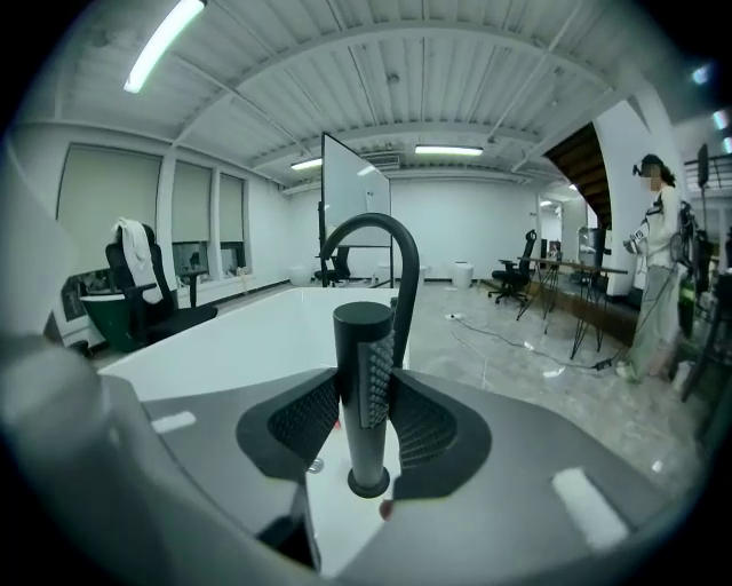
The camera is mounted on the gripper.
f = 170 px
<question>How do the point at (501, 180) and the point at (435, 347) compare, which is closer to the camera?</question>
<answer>the point at (435, 347)</answer>
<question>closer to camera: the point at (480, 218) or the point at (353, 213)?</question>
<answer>the point at (353, 213)</answer>
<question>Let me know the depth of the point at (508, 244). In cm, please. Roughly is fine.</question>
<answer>342 cm</answer>
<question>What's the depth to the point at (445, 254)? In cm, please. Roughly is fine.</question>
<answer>383 cm</answer>
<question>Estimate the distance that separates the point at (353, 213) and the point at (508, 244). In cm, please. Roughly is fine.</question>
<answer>402 cm</answer>
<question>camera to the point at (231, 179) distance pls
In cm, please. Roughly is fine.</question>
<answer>276 cm</answer>
